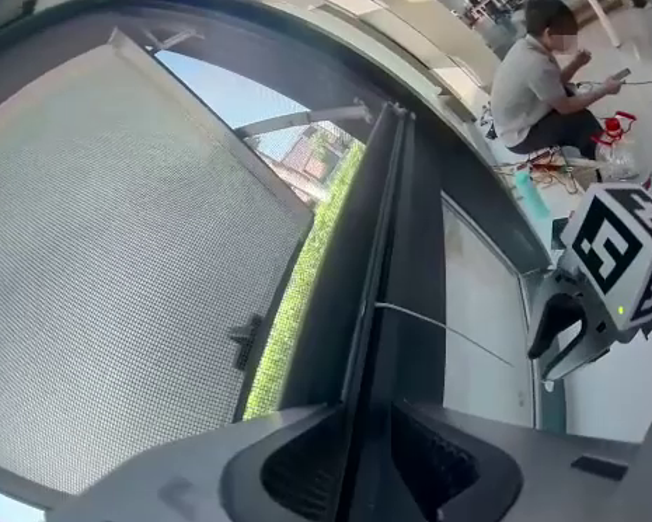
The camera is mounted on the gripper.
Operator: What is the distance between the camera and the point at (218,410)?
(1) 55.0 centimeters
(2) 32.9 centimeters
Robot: 2
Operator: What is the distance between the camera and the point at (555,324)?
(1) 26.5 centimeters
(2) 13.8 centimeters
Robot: 2
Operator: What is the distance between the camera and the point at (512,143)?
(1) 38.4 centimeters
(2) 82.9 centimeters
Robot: 2
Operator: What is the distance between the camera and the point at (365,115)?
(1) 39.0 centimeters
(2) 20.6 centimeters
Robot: 1
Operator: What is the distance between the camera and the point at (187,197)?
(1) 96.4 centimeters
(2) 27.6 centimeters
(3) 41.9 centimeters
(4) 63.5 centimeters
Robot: 3
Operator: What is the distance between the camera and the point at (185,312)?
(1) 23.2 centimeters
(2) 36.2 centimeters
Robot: 2
